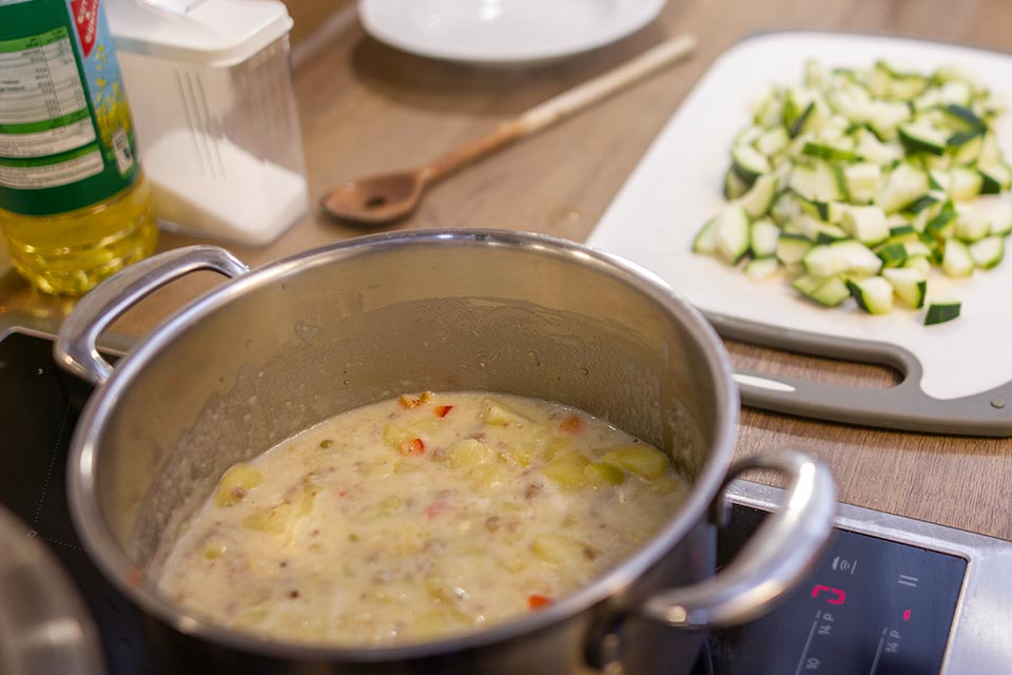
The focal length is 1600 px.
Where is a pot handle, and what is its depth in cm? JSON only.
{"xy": [760, 552], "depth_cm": 50.8}
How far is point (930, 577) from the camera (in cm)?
65.6
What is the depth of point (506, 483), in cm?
66.4
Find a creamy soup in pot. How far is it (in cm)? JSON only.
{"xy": [422, 519], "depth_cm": 64.9}
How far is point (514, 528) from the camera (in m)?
0.64
